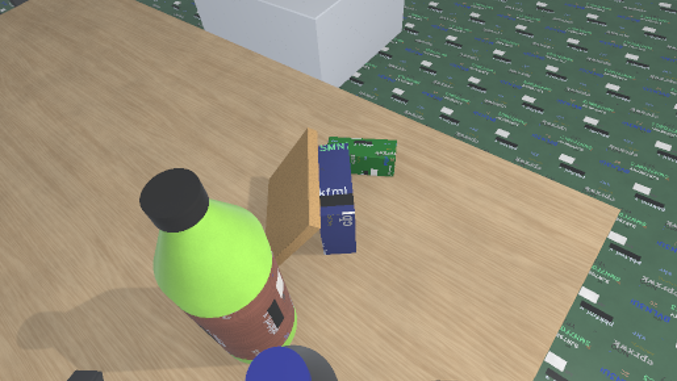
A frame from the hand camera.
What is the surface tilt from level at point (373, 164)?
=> Approximately 90 deg
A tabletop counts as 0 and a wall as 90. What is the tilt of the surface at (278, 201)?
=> Approximately 54 deg
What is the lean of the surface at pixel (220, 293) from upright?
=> Approximately 28 deg
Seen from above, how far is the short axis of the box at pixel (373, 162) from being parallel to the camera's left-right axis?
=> Approximately 78 deg
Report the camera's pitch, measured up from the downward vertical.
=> Approximately 37 deg
